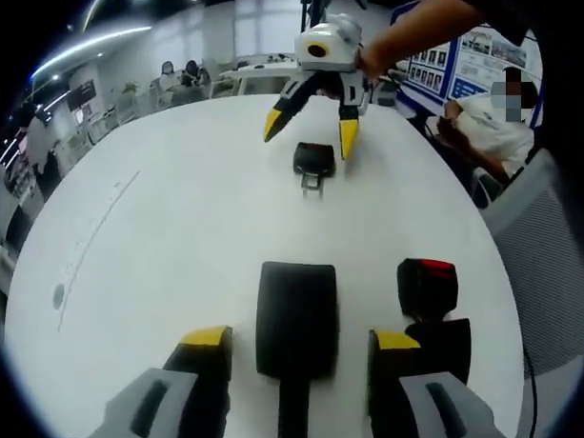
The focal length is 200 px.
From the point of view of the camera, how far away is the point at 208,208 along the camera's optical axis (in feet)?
0.688

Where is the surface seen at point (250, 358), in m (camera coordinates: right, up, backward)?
(-0.030, -0.095, -0.112)

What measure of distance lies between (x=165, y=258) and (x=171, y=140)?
0.309 m

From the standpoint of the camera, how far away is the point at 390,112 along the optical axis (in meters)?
0.550

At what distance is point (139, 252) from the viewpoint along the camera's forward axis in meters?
0.166

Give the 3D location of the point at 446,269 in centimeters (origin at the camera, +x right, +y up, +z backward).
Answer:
(12.8, -3.9, -12.8)

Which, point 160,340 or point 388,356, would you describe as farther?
point 160,340

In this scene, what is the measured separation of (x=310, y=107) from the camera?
488 mm

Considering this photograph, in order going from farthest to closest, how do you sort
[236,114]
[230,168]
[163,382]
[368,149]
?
[236,114], [368,149], [230,168], [163,382]

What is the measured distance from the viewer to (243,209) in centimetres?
20.8

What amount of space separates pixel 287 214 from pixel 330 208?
4.7cm

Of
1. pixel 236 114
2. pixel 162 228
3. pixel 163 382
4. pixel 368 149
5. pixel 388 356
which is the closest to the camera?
pixel 163 382

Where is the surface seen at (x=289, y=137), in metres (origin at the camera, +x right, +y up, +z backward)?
(-0.005, 0.143, -0.334)

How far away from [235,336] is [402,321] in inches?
5.14

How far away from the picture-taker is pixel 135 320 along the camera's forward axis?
0.389ft

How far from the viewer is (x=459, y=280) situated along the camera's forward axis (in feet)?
0.500

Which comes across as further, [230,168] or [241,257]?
[230,168]

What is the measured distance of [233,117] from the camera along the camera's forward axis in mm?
419

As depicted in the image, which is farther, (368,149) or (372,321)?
(368,149)

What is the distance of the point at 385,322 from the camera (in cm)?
13.1

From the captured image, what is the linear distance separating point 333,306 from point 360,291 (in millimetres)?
44

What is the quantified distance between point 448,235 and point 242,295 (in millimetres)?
239

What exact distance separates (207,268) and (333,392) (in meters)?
0.141
